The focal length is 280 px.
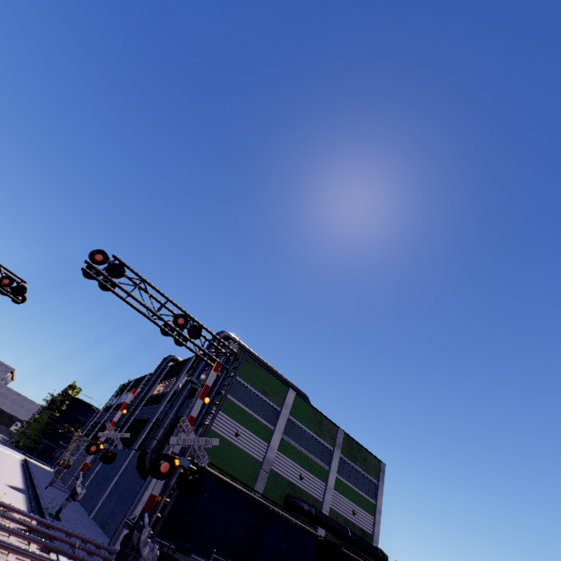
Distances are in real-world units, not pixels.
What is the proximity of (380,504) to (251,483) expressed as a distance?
57.4 ft

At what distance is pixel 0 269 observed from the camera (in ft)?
56.7

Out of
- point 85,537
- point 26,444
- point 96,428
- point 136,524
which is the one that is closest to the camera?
point 136,524

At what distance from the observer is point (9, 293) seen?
17.2 meters

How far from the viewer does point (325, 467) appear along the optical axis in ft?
92.7

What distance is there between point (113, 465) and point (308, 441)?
61.5 ft

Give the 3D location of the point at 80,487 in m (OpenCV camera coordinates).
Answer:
(-11.87, 12.42, 16.73)

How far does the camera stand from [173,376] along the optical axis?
107 ft

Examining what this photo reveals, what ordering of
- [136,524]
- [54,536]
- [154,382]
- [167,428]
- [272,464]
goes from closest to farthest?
[136,524] < [54,536] < [167,428] < [272,464] < [154,382]

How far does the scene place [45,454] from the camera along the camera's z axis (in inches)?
2261

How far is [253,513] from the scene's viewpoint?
792 inches

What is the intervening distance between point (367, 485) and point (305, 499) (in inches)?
379

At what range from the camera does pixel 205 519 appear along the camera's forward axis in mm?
15568

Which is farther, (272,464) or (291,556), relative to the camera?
(272,464)

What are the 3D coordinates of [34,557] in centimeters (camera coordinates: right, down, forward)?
(-792, 902, 907)

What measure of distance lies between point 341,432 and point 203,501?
1932cm

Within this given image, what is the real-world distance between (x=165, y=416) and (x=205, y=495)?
7371mm

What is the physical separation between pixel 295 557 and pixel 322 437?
1188cm

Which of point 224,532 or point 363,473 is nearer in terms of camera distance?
point 224,532

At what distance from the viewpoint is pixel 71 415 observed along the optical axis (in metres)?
62.5

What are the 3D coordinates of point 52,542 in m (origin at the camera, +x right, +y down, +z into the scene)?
(-8.75, 10.15, 10.79)

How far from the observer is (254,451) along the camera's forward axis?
24157mm

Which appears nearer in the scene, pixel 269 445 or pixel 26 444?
pixel 269 445
